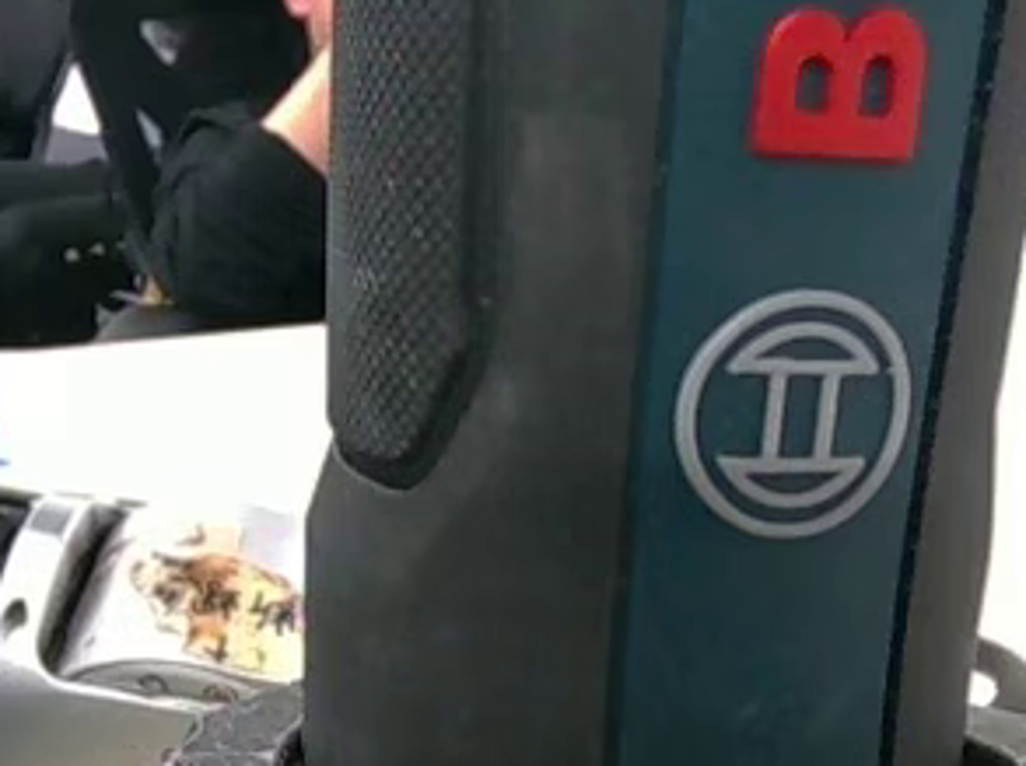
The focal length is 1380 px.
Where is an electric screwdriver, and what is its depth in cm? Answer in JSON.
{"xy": [698, 15], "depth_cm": 5.7}
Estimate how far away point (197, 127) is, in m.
1.190
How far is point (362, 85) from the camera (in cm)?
6.3
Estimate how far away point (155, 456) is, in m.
0.516
